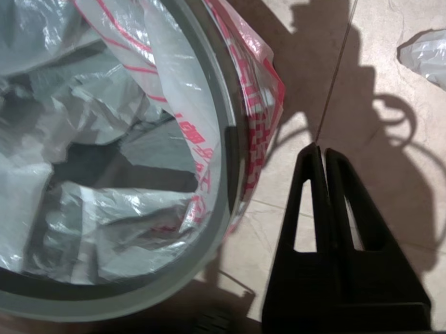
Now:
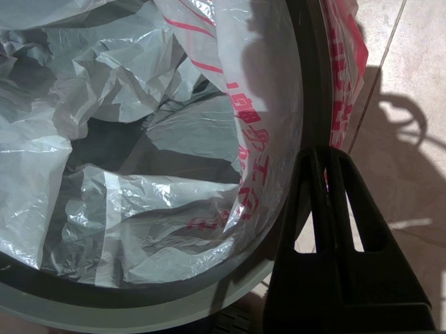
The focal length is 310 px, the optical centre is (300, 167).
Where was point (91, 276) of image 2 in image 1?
[68, 274]
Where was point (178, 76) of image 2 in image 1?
[147, 101]
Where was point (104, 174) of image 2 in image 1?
[81, 189]
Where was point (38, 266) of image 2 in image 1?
[20, 268]
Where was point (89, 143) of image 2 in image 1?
[69, 164]
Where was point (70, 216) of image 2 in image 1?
[50, 225]
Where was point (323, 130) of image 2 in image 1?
[238, 149]
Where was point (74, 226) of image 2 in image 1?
[55, 233]
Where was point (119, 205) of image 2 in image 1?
[94, 215]
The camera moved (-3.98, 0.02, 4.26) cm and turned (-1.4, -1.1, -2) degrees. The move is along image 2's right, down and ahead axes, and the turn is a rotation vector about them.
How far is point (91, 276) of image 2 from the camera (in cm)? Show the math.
Match in image 1: (68, 274)
Lens distortion: small
Corrected for the turn = (68, 274) rotated by (1.4, 1.1, 2) degrees = (76, 256)
Parallax in y = 256 - 276 = -20 px
Pixels from centre = 256 - 167 = 89 px
Depth = (focal length * move down - pixels from centre * move ahead) / parallax = (310 * 0.02 - 89 * 4.26) / (-20) = (6.2 - 379.14) / (-20) = -372.94 / (-20) = 18.6 cm
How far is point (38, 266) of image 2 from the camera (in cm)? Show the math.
Match in image 1: (20, 268)
Lens distortion: too large to triangulate
Estimated depth ≈ 17.4 cm
